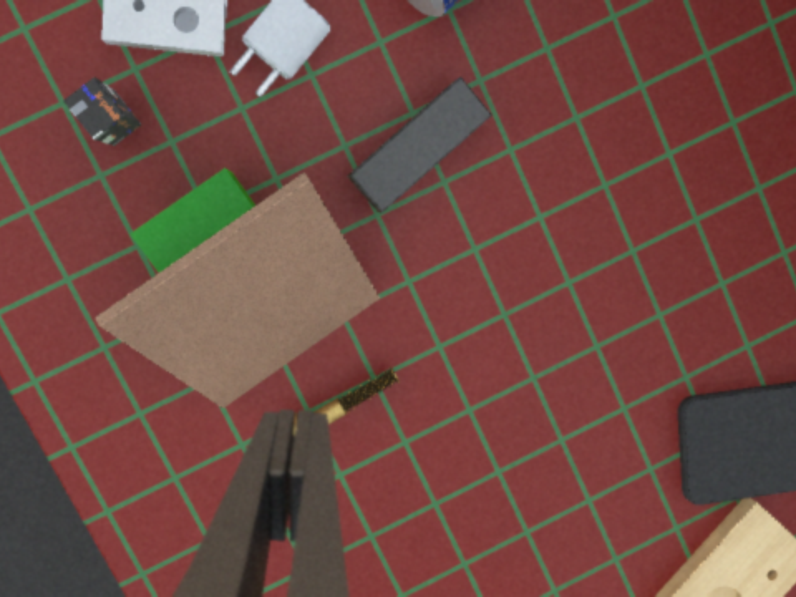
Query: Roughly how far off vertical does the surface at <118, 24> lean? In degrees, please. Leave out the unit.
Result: 90
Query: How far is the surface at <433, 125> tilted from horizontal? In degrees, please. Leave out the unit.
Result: 0
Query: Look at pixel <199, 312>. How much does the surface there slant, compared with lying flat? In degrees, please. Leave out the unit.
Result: 54
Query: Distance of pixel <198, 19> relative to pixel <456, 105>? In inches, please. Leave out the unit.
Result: 6.3
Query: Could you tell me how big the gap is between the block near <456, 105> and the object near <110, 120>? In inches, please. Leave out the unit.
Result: 5.0
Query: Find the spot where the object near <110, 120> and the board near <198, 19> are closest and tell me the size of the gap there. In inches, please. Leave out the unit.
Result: 1.0
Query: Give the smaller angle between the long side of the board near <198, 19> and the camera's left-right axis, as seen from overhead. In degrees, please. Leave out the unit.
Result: 5
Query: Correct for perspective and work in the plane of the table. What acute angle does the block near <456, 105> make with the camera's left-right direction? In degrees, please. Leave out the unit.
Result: 41
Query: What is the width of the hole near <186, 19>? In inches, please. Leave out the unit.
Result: 0.6
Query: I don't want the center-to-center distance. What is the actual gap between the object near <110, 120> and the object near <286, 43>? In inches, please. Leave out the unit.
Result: 2.4
